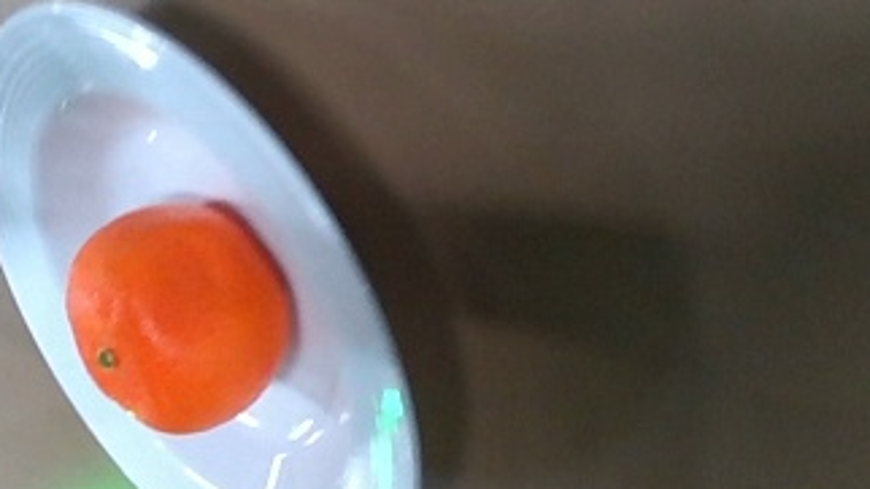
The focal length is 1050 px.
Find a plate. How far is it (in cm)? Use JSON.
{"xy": [101, 122], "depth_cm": 35.2}
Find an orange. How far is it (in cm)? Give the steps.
Location: (179, 295)
Edges: (121, 216), (238, 411)
Apparent size = √((238 − 121)² + (411 − 216)²) = 227 px
Actual size ≈ 7.2 cm
Distance = focal length × actual size ÷ apparent size = 1050 × 7.2 ÷ 227 = 33.3 cm
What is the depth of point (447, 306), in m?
0.297
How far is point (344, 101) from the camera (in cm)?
29.1
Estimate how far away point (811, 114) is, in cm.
19.7
